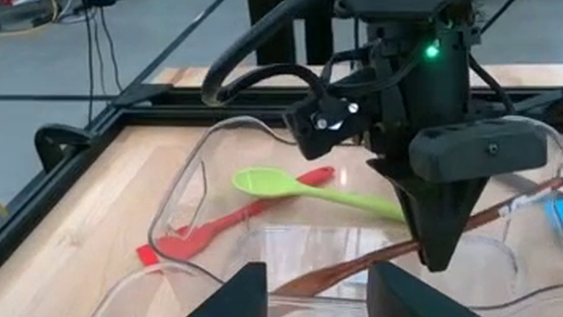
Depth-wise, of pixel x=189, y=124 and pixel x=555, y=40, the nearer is pixel x=189, y=124.
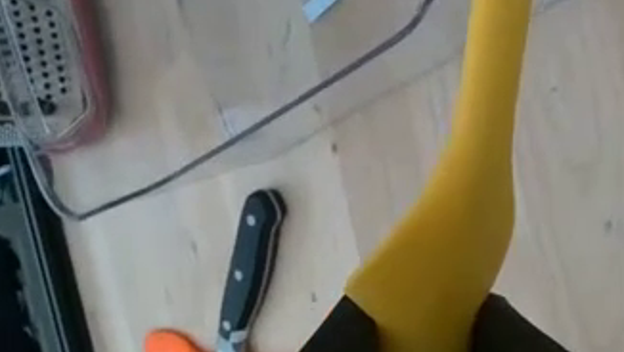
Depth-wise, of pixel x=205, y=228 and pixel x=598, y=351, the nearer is pixel x=598, y=351.
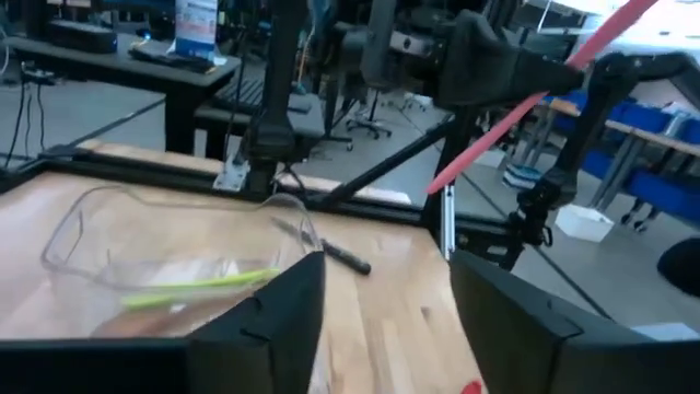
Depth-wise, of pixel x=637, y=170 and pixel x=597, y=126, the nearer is pixel x=597, y=126.
